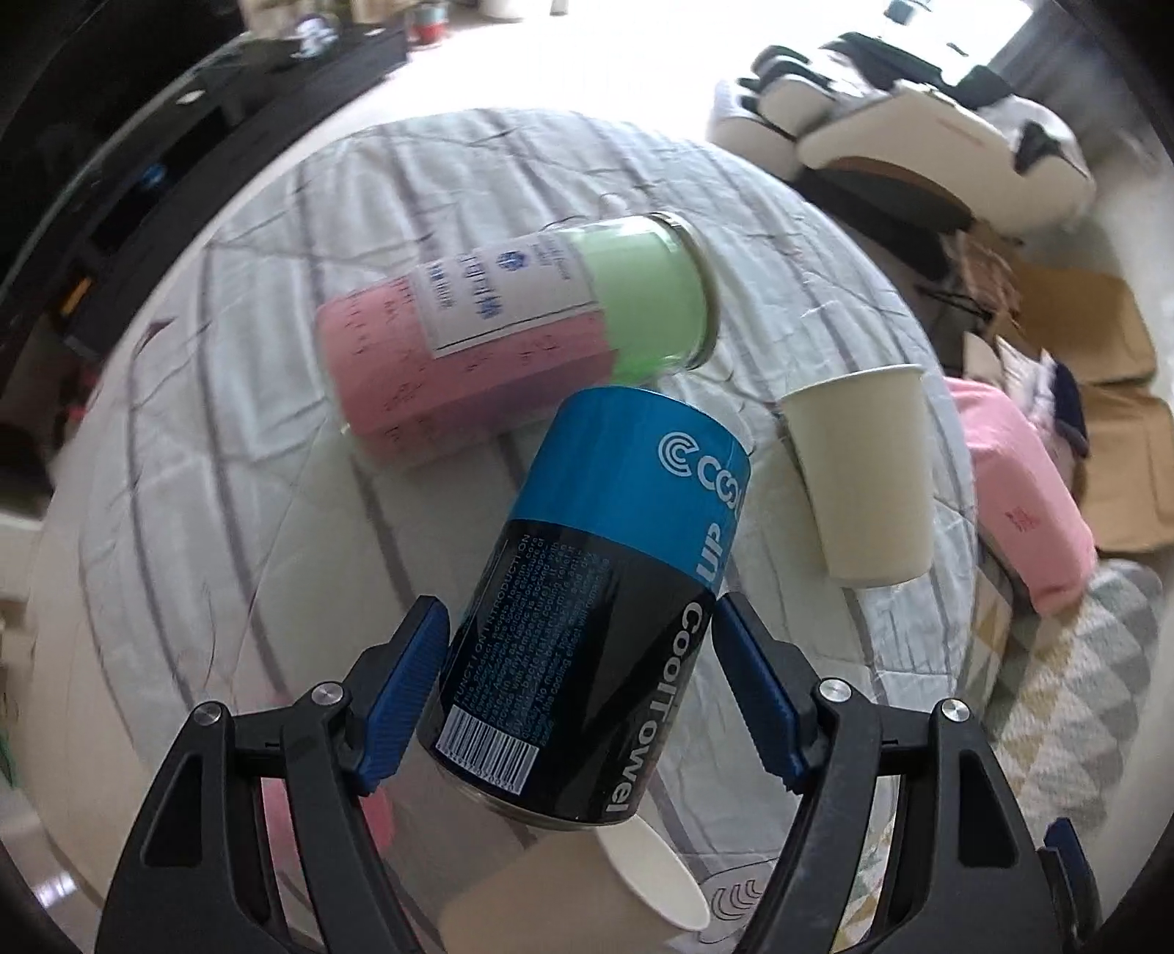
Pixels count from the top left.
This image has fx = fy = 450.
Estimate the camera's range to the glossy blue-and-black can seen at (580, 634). roughly 9.1cm
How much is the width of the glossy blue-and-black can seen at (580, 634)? roughly 5.4cm
